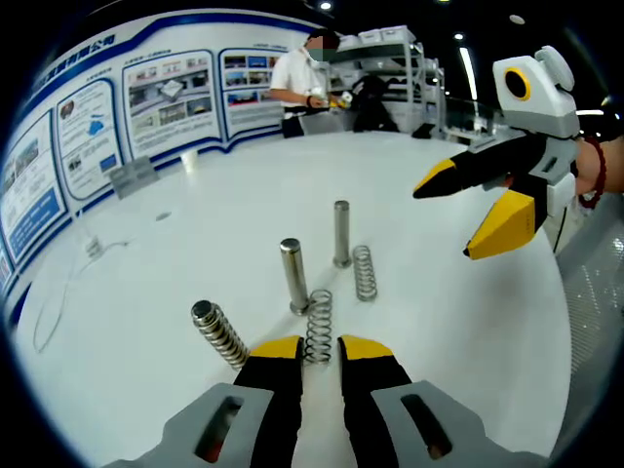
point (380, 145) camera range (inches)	30
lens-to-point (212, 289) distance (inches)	7
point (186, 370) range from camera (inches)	4
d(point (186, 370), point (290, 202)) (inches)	10
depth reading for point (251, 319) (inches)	5
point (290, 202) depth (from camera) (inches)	12
